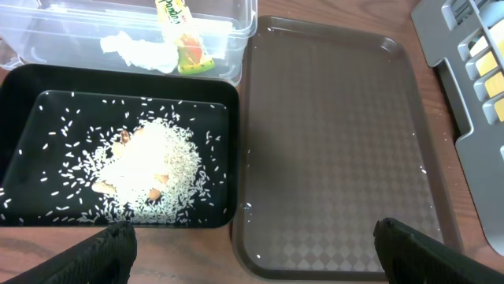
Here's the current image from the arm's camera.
| L/R of the black tray at pixel 58,87 w.r.t. gripper | Left |
| TCP approach distance the brown tray at pixel 342,170 | 0.235m |
| gripper lateral delta to the brown tray at pixel 342,170 | Right: 0.124m |
| the black tray at pixel 58,87 ahead of fingertips along the gripper's pointing direction | 0.260m |
